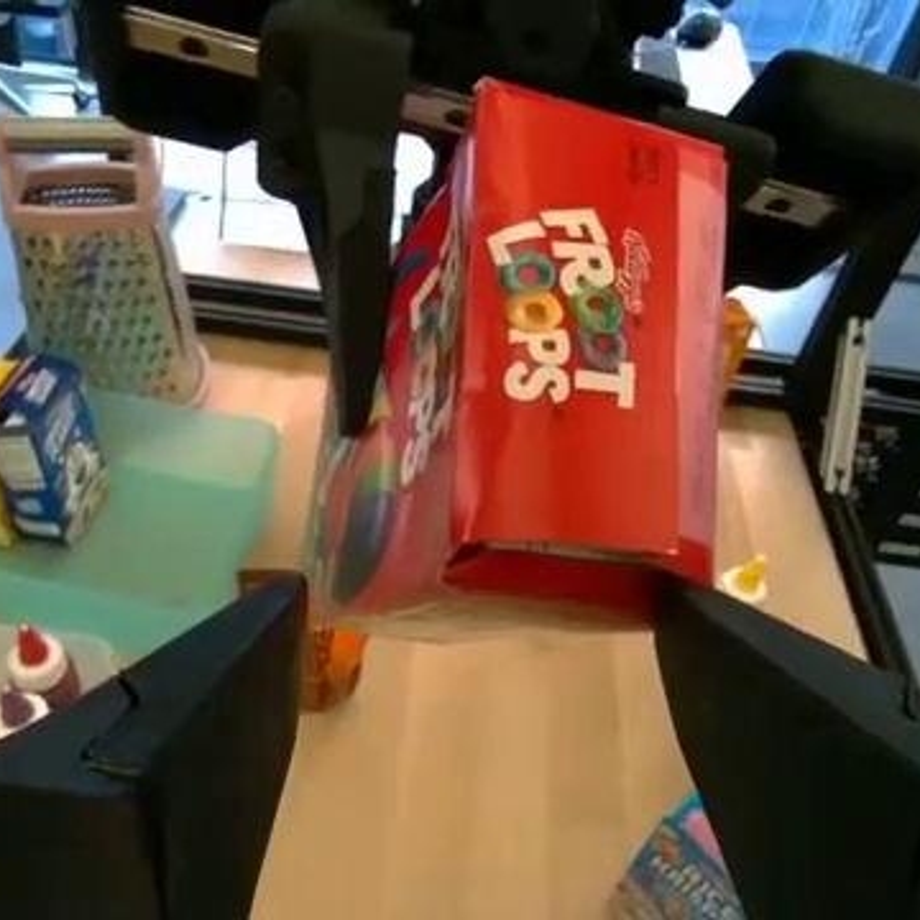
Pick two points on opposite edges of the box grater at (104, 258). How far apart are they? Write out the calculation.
Physical size ≈ 11.9 cm
Edge pixels: (18, 276), (173, 245)
Size in pixels = √((173 − 18)² + (276 − 245)²) = 158 px
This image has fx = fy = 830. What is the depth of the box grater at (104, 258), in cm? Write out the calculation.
Distance from the camera = focal length × physical size / size in pixels = 830 × 11.9 / 158 = 62.5 cm
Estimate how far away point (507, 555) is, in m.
0.10
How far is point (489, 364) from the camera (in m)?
0.10
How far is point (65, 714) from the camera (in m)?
0.07
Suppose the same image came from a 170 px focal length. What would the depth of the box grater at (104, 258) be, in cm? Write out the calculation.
Distance from the camera = focal length × physical size / size in pixels = 170 × 11.9 / 158 = 12.8 cm
